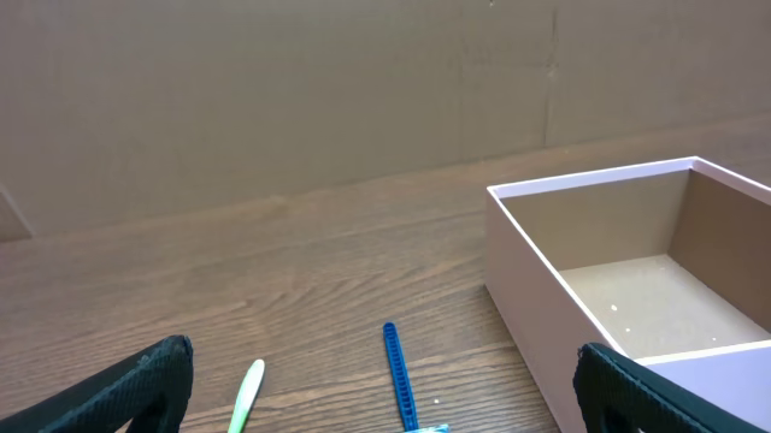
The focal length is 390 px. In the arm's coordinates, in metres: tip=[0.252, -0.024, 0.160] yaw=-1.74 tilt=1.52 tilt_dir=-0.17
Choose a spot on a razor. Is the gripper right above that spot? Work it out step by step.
Razor: at (395, 368)
Where the gripper would land: below the picture
Gap right in the picture ≈ -0.010 m
Gap up in the picture ≈ 0.134 m
Picture right, in the arm's axes = (cos(yaw), sin(yaw)) = (cos(-1.74), sin(-1.74)) = (-0.168, -0.986)
Picture up, in the arm's axes = (-sin(yaw), cos(yaw)) = (0.986, -0.168)
Move = gap right × picture right + gap up × picture up = -0.010 × (-0.168, -0.986) + 0.134 × (0.986, -0.168) = (0.134, -0.013) m
New position = tip + move = (0.252, -0.024) + (0.134, -0.013) = (0.386, -0.037) m
Length of the move = √(0.134² + (-0.013)²) = 0.135 m
Lined up (within 0.02 m)? 0.135 ≥ 0.02, so no
